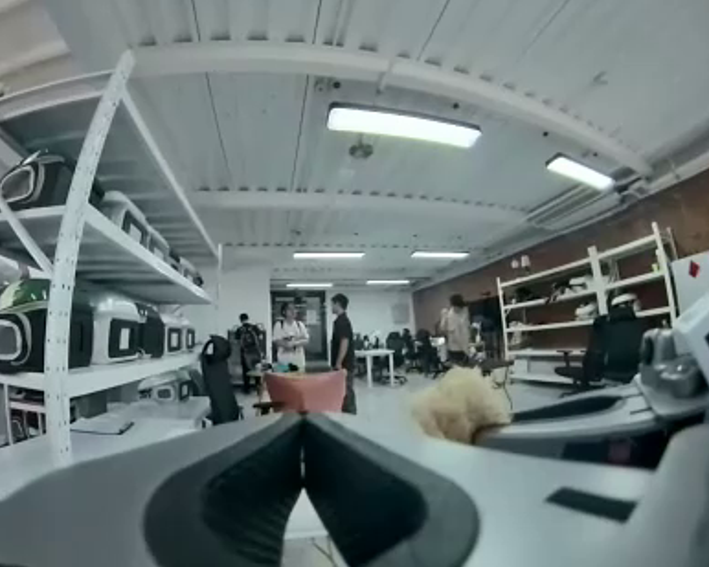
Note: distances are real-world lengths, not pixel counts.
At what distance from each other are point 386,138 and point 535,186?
8.010 ft

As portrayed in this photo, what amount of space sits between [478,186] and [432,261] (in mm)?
2436

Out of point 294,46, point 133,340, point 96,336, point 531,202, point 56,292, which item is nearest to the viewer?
point 56,292

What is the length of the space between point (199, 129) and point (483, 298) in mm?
5629

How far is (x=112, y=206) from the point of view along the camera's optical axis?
752 mm

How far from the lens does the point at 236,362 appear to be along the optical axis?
4.94m

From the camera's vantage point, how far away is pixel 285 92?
69.19 inches

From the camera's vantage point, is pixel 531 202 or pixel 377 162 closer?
pixel 377 162

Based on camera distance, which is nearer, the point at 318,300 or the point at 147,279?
the point at 147,279

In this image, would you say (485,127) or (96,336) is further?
(485,127)

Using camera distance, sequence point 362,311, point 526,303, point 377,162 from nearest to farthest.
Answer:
point 377,162
point 526,303
point 362,311

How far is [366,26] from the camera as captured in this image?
1323 mm

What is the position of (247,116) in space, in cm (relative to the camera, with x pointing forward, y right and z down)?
(191.8, -82.1, -135.6)

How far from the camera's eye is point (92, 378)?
474 millimetres

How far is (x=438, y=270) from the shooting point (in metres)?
6.09

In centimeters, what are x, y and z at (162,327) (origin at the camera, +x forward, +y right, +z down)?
(117.4, -94.5, 22.8)

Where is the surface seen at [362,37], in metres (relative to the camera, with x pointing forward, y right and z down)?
(1.394, 0.110, -1.507)

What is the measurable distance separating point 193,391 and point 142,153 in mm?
1999

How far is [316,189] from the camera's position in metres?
3.23

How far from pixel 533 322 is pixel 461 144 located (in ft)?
13.63

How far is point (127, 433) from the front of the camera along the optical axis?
955mm

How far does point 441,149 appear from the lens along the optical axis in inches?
105.45

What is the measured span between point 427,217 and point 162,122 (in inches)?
145.98
